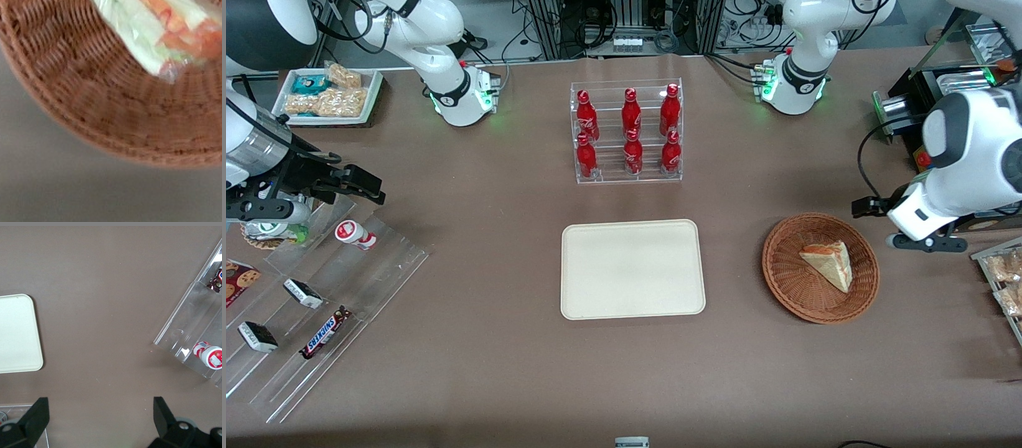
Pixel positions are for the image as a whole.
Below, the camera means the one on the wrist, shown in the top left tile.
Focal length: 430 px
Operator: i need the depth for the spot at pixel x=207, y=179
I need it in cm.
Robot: About 42.8 cm
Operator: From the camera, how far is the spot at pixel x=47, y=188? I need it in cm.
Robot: About 44.7 cm
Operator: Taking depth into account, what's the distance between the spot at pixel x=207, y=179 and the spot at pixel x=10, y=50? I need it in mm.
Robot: About 229 mm
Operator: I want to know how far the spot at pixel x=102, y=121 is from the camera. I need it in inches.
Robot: About 14.3 in
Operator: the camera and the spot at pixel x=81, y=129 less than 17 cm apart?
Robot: Nope
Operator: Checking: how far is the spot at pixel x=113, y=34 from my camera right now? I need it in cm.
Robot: About 36.3 cm
